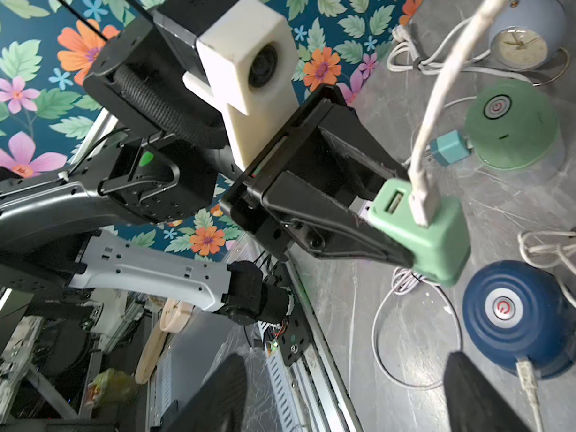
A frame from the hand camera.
Input: How far ahead of your fingertips is the navy grinders located at <519, 311>, counting only the way the gripper faces?
Output: About 12.4 cm
Input: lateral offset of the navy grinders located at <519, 311> from the gripper fingers?
Output: Right 14.5 cm
